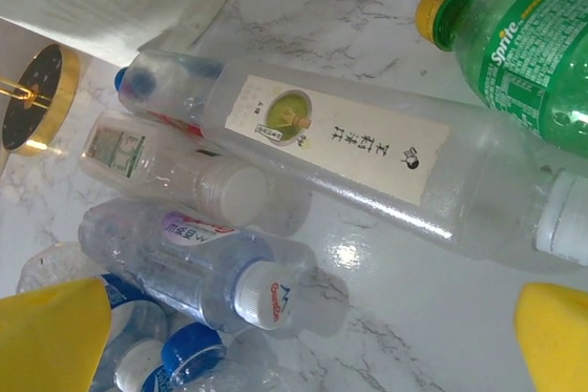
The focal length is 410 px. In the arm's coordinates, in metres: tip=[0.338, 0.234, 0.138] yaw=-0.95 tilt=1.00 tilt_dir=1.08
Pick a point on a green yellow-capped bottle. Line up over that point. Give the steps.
Green yellow-capped bottle: at (562, 66)
Spot straight below the gripper: (467, 317)
Error right in the picture ≈ 0.060 m
Error up in the picture ≈ 0.077 m
Picture right, in the arm's axes = (cos(yaw), sin(yaw)) = (cos(-0.95), sin(-0.95)) = (0.582, -0.813)
Picture up, in the arm's axes = (-sin(yaw), cos(yaw)) = (0.813, 0.582)
Move = error right * picture right + error up * picture up = 0.060 * (0.582, -0.813) + 0.077 * (0.813, 0.582) = (0.098, -0.004) m
New position = tip + move = (0.338, 0.234) + (0.098, -0.004) = (0.436, 0.230) m
Length of the move = sqrt(0.098^2 + (-0.004)^2) = 0.098 m
Already lined up (within 0.02 m)? 0.098 >= 0.02, so no
